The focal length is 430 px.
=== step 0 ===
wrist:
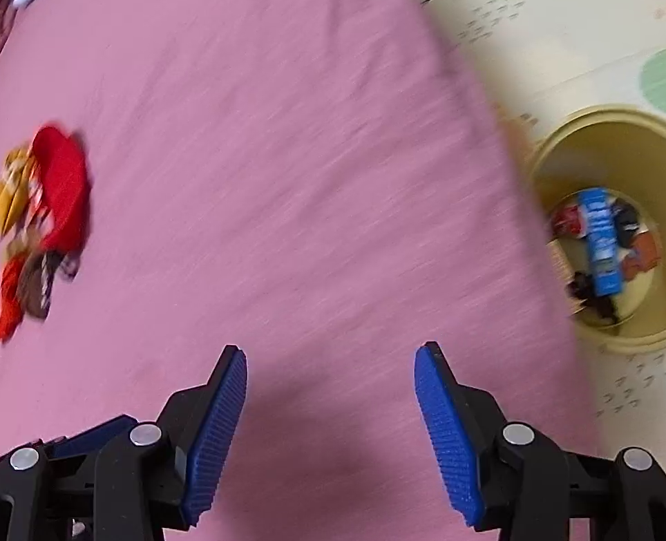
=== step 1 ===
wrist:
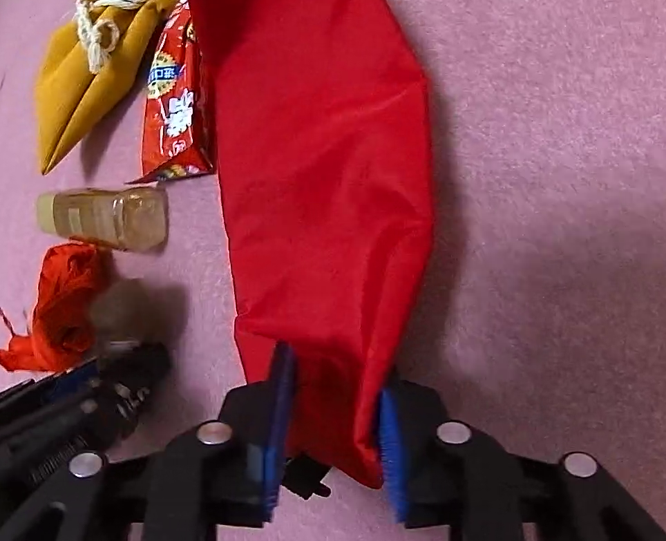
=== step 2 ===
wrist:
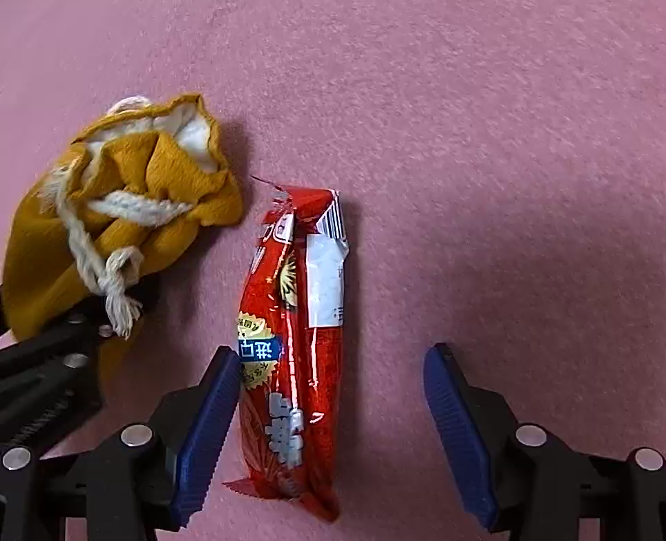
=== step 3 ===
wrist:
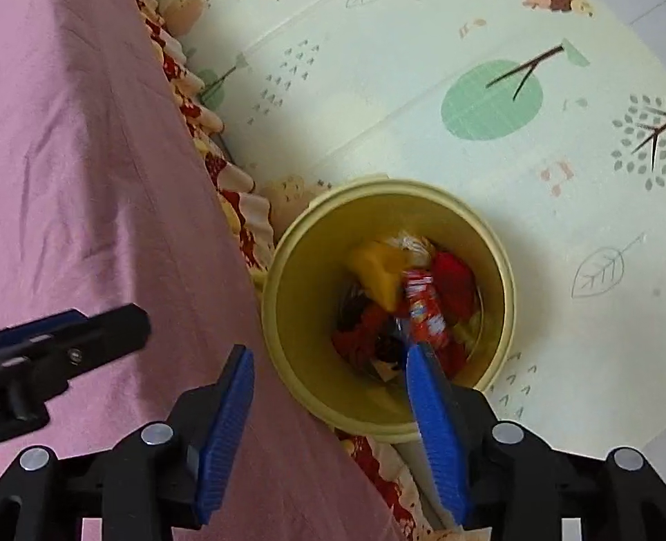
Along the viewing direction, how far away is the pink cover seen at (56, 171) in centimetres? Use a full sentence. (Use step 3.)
The camera is separated from the pink cover seen at (56, 171) by 31.2 cm.

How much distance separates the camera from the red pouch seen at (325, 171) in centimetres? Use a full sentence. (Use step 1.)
Seen from the camera, the red pouch seen at (325, 171) lies at a depth of 14.1 cm.

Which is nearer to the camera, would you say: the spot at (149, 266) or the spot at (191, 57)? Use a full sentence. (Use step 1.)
Looking at the spot at (149, 266) and the spot at (191, 57), the camera sits closer to the spot at (191, 57).

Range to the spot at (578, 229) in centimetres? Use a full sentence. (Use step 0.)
The z-distance from the camera to the spot at (578, 229) is 60.8 cm.

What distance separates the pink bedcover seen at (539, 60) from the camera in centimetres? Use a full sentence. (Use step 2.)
The picture puts the pink bedcover seen at (539, 60) at a depth of 11.9 cm.

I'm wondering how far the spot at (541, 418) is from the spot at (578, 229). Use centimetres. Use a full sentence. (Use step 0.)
The real-world distance between the spot at (578, 229) and the spot at (541, 418) is approximately 51.6 cm.

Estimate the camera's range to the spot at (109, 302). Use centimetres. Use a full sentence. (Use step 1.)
The spot at (109, 302) has a depth from the camera of 21.0 cm.

